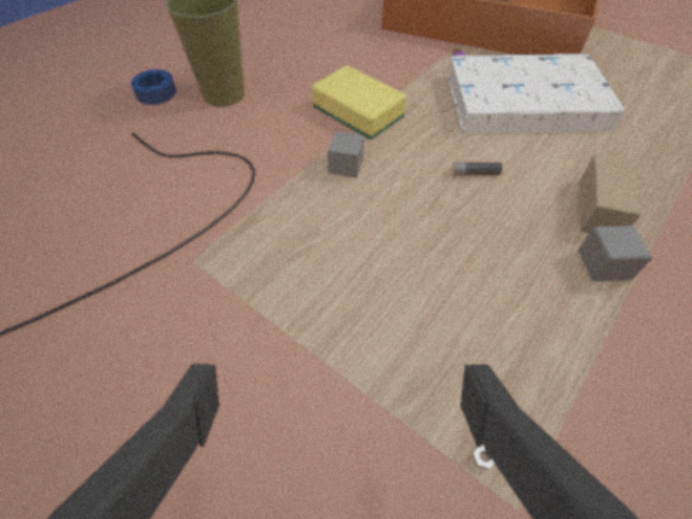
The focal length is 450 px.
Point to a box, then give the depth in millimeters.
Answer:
(608, 194), 417 millimeters

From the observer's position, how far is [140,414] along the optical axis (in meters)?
0.328

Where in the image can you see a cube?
(345,154)

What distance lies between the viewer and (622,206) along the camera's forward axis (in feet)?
1.338

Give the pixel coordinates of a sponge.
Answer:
(359, 101)

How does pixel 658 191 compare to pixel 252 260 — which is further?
pixel 658 191

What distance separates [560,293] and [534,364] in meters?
0.076

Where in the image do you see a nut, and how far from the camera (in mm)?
(479, 461), 305 mm

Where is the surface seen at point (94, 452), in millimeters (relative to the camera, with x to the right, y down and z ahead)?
(-178, 137, 312)

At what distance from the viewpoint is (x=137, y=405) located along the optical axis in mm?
332

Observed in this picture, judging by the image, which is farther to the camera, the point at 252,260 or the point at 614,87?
the point at 614,87

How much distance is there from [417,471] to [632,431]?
15.8 cm

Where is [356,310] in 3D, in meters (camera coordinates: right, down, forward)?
(0.008, 0.044, 0.383)

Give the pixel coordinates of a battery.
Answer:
(476, 168)

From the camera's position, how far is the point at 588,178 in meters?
0.452

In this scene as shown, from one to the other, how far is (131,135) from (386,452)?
1.478 feet

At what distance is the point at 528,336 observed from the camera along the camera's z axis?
0.370 m

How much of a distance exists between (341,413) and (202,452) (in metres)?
0.101

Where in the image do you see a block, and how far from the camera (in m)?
[614, 253], 0.377 m

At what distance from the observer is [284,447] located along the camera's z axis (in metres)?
0.316

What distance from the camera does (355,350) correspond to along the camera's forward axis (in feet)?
1.184

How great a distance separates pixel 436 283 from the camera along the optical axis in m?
0.400
